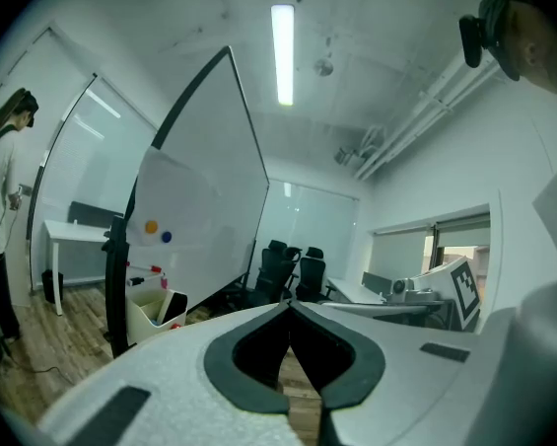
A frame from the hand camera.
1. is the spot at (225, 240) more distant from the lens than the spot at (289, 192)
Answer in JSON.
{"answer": false}
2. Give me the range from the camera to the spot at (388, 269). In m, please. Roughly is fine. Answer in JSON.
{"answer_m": 1.9}
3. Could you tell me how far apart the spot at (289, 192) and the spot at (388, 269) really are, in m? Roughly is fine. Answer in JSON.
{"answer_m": 2.2}
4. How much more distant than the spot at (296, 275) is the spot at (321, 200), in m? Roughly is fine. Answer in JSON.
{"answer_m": 0.5}
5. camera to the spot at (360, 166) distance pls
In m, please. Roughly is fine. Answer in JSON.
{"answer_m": 2.7}
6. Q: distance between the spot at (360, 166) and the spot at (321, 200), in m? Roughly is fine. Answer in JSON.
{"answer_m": 1.1}
